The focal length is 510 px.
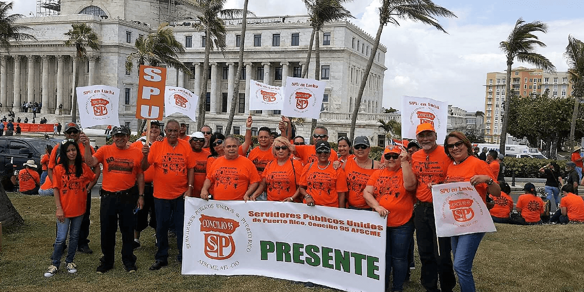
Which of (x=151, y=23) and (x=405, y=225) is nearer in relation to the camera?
(x=405, y=225)

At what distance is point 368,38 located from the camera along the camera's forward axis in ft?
207

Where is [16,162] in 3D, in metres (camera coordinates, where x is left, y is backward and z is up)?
(10.22, -18.58, -0.59)

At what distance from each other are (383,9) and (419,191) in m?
22.6

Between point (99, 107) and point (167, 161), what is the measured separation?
3.43 m

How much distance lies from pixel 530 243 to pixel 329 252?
4492 millimetres

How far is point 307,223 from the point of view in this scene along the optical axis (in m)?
6.46

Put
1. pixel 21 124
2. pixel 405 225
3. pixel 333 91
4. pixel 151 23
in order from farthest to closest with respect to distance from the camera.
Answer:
1. pixel 151 23
2. pixel 333 91
3. pixel 21 124
4. pixel 405 225

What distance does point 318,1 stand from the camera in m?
30.1

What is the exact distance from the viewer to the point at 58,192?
6.77 m

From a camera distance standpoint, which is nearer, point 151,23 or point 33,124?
point 33,124

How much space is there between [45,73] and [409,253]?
68003 millimetres

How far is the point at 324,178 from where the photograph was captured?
626cm

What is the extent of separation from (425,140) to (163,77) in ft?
14.7

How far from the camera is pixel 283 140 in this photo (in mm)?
6566

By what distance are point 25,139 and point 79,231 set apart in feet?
47.0

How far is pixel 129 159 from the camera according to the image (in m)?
6.84

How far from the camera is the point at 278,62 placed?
59.3 metres

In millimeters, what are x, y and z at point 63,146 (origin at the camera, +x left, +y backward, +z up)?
(3048, -6689, -5)

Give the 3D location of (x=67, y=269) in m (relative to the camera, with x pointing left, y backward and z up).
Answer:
(3.09, -6.92, -1.71)

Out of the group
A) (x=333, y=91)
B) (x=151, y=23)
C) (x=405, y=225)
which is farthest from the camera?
(x=151, y=23)

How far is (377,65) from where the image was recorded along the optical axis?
6996 cm
